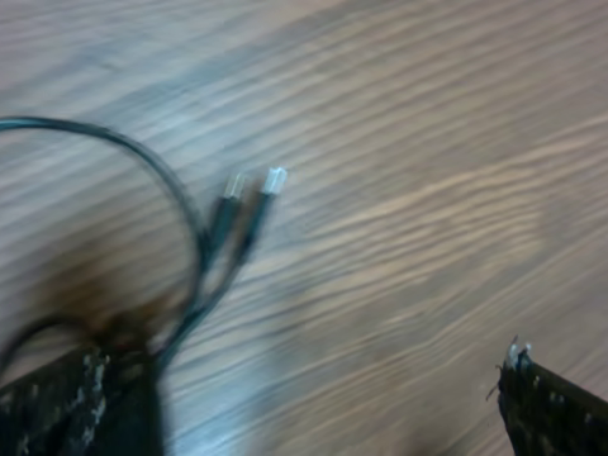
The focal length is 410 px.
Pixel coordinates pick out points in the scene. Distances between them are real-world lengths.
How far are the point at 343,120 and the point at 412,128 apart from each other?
0.148ft

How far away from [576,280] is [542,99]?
13.3 cm

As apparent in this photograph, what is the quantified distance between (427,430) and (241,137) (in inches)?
8.47

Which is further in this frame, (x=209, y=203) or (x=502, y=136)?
(x=502, y=136)

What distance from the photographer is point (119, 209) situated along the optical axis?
199 mm

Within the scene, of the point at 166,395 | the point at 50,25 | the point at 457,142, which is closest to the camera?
the point at 50,25

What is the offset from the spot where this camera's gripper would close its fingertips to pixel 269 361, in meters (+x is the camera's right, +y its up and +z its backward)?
(-0.019, -0.040, -0.132)

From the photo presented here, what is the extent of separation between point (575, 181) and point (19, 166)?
13.43 inches

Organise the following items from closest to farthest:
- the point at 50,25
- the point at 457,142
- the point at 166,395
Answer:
1. the point at 50,25
2. the point at 166,395
3. the point at 457,142

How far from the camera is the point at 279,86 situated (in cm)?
22.0

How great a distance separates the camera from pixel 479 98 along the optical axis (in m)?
0.26

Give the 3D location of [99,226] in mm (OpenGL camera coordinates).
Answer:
(-98, 1, -196)

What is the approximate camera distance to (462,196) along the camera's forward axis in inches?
10.30

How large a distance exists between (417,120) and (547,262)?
0.468ft

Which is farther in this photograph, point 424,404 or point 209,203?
point 424,404

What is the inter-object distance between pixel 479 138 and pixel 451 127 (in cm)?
2.3

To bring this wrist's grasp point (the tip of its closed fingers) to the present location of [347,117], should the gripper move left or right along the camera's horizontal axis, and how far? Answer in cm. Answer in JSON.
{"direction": "right", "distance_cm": 2.5}

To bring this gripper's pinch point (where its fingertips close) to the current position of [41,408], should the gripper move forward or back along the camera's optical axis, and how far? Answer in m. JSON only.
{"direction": "back", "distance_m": 0.022}

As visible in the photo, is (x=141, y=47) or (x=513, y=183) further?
(x=513, y=183)

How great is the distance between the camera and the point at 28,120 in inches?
7.25

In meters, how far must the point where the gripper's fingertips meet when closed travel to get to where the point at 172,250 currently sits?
0.13

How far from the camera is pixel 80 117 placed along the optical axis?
0.19 m

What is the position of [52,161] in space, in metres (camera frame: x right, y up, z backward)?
(-0.116, 0.031, -0.188)

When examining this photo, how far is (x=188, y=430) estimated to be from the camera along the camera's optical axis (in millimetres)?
214

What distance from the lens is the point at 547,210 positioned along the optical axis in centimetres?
28.6

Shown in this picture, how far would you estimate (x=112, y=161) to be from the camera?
197 mm

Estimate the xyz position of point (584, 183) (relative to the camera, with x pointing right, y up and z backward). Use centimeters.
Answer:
(20.4, 3.3, -29.6)
